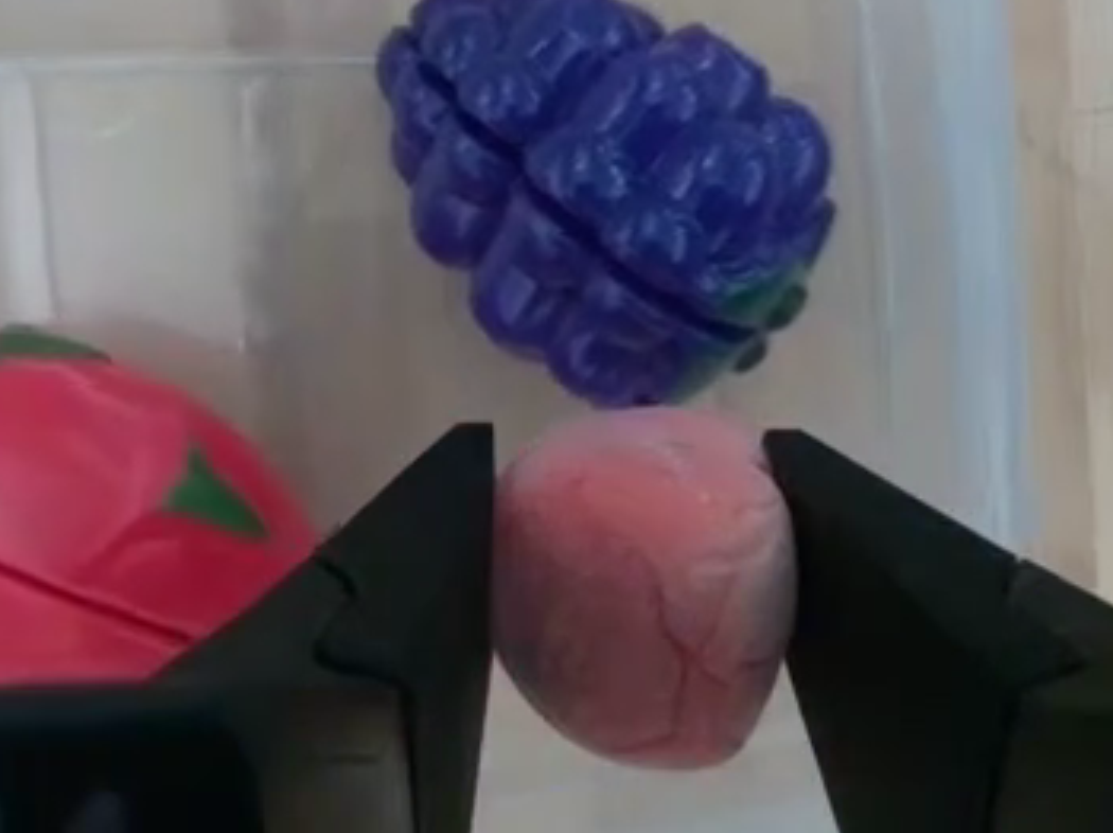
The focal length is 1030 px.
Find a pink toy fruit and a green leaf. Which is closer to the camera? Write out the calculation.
Pink toy fruit: pixel (647, 567), depth: about 8.6 cm
Green leaf: pixel (201, 500), depth: about 11.2 cm
Depths: 8.6 < 11.2
Closer to the camera: pink toy fruit
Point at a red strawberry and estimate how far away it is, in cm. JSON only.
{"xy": [17, 519], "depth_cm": 10.3}
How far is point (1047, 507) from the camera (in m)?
0.177
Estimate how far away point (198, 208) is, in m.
0.149
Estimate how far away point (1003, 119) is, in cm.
17.3
